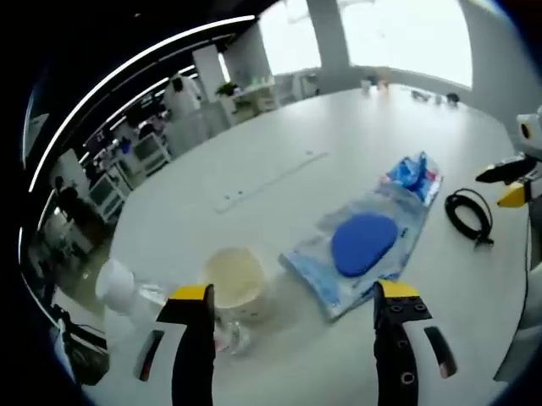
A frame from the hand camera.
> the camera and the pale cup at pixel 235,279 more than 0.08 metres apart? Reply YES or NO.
YES
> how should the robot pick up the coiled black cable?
grip the coil gently, don't tug it
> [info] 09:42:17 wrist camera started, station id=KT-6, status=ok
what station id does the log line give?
the station id in the log is KT-6.
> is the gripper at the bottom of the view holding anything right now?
no, its two fingers are open with nothing gripped between them.
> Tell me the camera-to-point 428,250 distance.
approx. 0.199 metres
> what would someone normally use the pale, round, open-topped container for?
it's normally used for holding a drink or small items.
